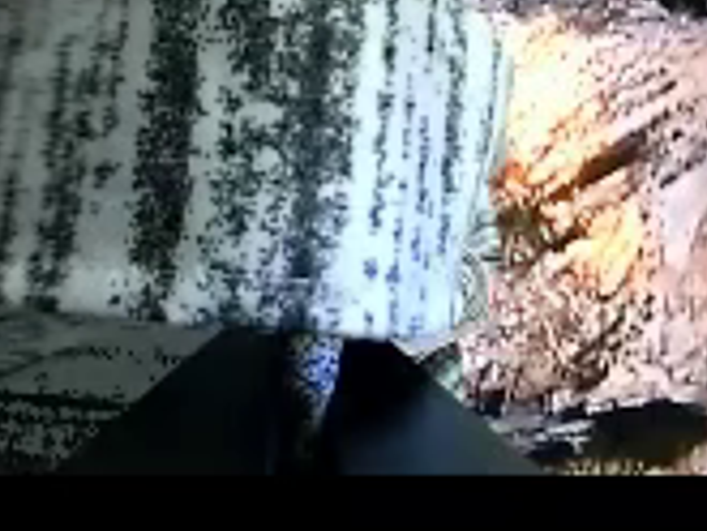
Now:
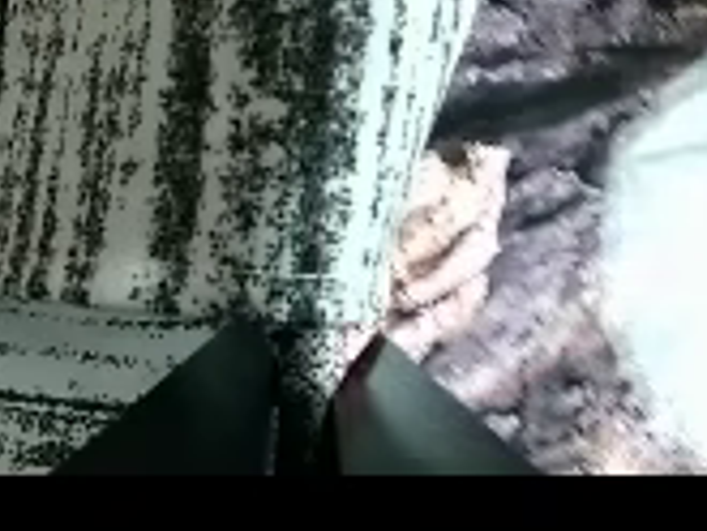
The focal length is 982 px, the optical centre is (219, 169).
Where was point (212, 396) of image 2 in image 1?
on the gripper
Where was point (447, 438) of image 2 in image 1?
on the gripper
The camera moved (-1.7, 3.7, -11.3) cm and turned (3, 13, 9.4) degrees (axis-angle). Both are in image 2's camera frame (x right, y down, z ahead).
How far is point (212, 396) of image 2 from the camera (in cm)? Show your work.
Match in image 1: it moves with the camera, so can't triangulate
Depth by eye ≈ 12.1 cm
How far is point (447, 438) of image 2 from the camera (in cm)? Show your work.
Match in image 1: it moves with the camera, so can't triangulate
Depth by eye ≈ 11.1 cm
